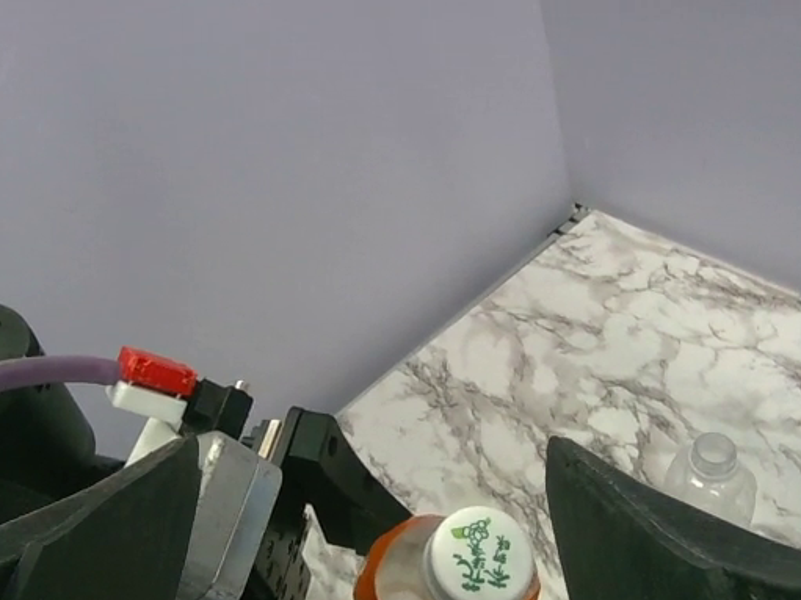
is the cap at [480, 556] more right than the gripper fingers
yes
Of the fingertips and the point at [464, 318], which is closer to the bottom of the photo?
the fingertips
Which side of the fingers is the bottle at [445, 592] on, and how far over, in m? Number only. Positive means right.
+0.018
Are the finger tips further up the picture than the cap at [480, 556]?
yes
